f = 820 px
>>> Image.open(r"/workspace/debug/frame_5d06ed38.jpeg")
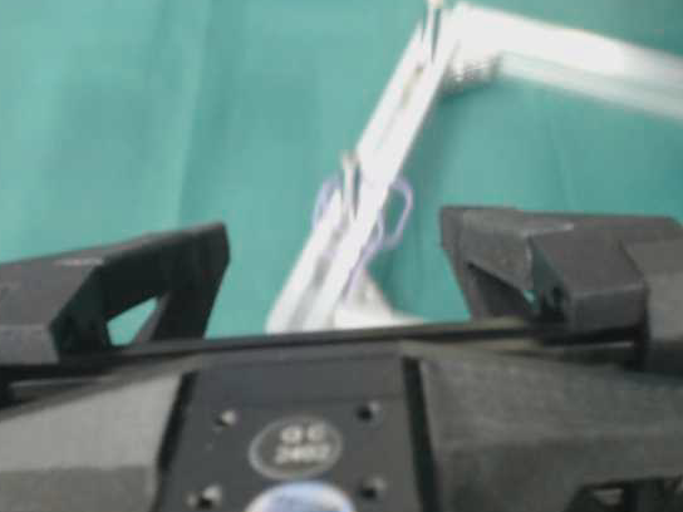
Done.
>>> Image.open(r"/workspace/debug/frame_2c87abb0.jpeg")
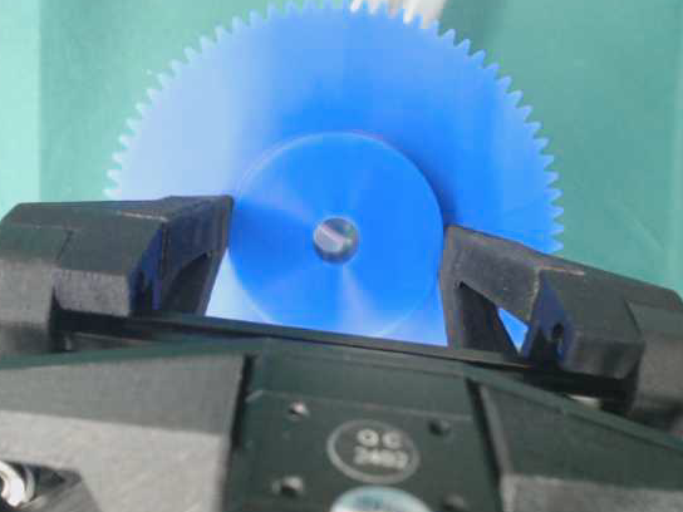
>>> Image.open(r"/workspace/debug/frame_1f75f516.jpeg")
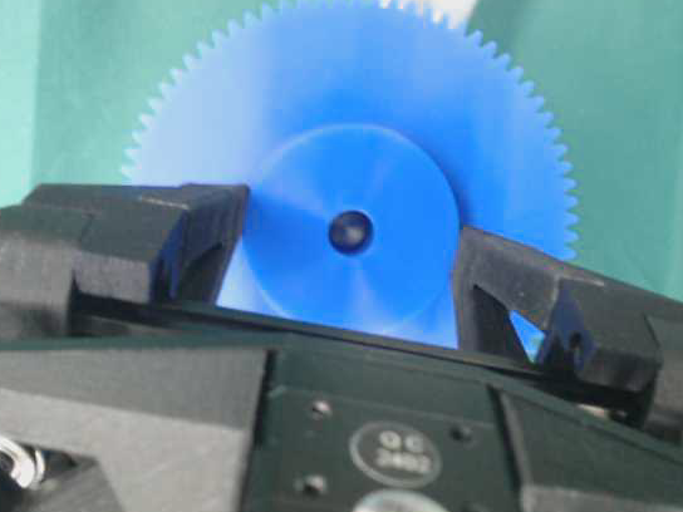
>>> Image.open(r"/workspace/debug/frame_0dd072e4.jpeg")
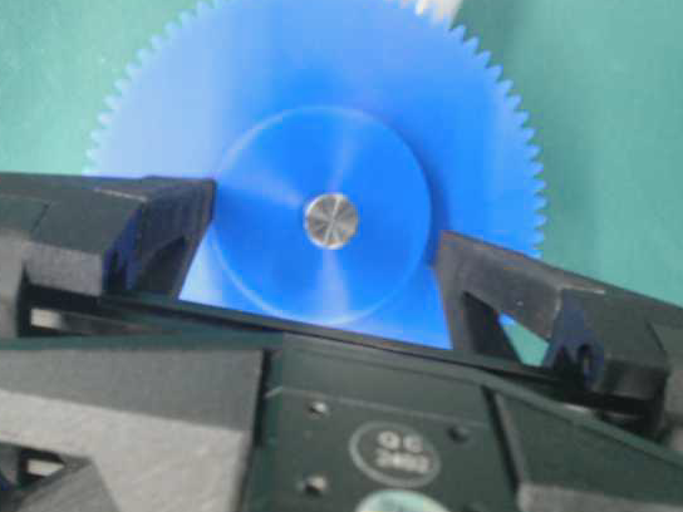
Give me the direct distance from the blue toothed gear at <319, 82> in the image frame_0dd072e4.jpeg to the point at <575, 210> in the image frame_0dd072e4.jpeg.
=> 108 mm
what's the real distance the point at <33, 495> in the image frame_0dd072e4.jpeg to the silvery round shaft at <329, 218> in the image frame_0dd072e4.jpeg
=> 94 mm
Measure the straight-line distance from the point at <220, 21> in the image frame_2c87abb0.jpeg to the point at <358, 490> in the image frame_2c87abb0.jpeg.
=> 231 mm
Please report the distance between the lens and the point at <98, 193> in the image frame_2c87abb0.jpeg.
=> 287 mm
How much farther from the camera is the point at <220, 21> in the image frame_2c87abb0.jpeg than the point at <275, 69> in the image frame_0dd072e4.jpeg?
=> 108 mm
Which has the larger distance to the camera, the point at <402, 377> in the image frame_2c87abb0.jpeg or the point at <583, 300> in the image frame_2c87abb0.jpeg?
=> the point at <583, 300> in the image frame_2c87abb0.jpeg
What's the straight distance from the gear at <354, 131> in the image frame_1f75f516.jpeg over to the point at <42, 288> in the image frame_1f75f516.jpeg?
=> 80 mm
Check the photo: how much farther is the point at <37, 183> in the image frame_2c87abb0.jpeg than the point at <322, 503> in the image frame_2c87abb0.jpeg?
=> 208 mm
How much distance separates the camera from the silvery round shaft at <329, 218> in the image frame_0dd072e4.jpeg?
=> 176 mm
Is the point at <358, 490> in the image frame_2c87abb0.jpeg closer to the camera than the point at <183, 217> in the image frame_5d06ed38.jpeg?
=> yes
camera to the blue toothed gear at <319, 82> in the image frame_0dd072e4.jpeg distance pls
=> 174 mm
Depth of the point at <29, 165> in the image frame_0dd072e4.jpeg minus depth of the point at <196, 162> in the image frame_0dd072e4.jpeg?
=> 59 mm
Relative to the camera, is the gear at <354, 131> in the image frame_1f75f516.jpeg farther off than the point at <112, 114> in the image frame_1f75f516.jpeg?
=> no
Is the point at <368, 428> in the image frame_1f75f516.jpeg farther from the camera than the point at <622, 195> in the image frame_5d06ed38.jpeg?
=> no
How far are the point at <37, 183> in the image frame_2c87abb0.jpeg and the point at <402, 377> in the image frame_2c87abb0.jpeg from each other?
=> 223 mm
